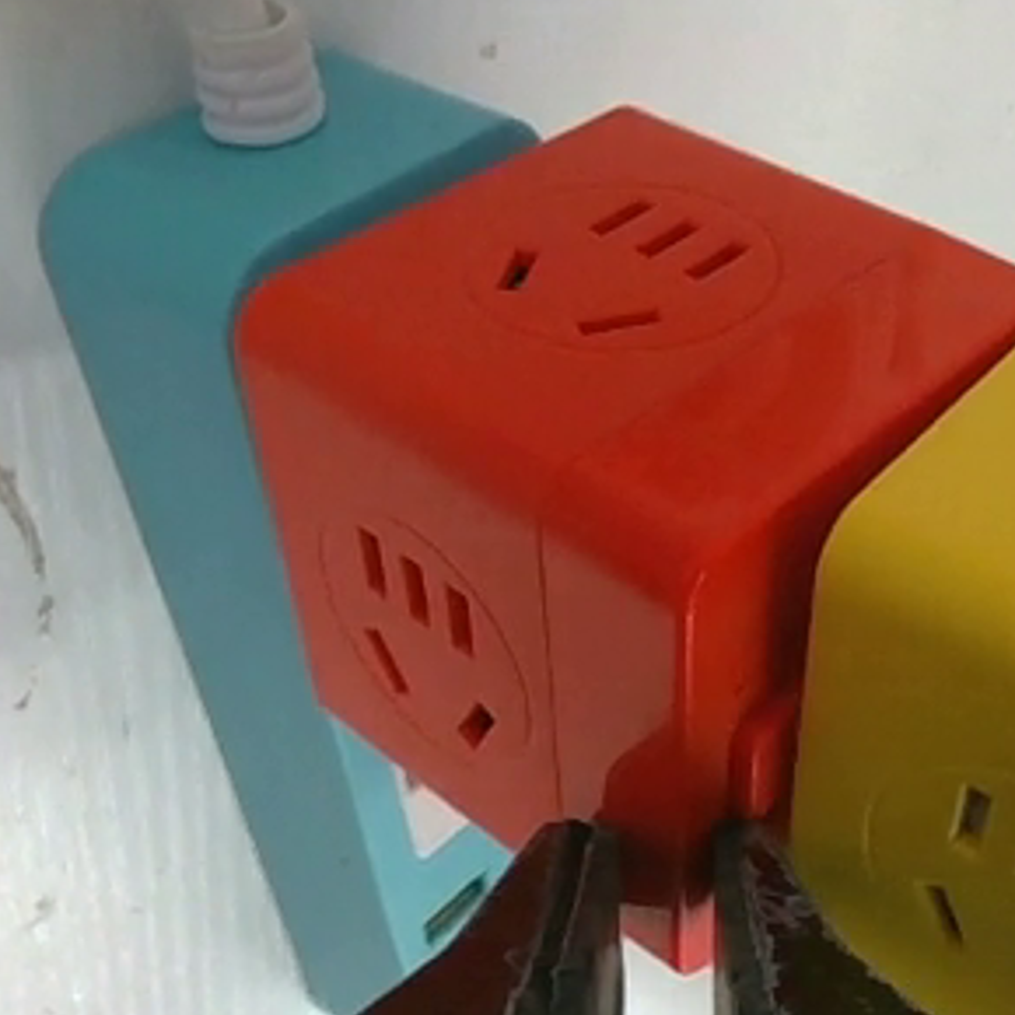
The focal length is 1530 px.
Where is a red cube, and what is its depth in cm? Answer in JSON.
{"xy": [568, 481], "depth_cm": 13.2}
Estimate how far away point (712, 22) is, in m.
0.227
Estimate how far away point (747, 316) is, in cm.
14.7
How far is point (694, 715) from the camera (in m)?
0.135
